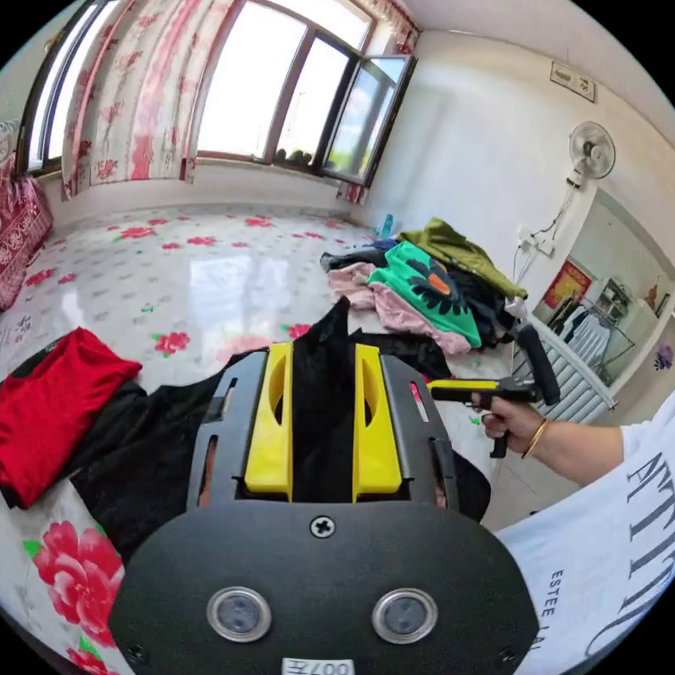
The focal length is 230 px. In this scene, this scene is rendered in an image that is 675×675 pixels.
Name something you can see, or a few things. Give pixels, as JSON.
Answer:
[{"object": "folded red garment", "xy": [51, 405]}]

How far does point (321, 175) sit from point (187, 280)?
2006 mm

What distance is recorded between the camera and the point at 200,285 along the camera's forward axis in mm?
682

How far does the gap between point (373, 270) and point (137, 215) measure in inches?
60.39

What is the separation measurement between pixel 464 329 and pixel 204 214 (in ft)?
5.626

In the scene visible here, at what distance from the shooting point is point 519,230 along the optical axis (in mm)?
1572

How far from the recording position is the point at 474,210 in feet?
5.746

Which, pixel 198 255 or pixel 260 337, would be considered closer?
pixel 260 337

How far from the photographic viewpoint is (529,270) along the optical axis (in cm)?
164.3

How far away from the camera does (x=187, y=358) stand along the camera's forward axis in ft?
1.468

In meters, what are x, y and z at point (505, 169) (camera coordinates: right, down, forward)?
(1.492, -1.482, 1.433)

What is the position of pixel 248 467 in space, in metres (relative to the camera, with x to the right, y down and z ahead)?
(-0.027, 0.040, 0.062)

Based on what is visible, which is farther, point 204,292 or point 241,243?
point 241,243

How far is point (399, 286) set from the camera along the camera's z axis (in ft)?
2.761

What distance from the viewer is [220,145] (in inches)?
52.91

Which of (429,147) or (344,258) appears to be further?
(429,147)

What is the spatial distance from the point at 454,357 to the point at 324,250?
0.930 m

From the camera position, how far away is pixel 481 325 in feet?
2.859
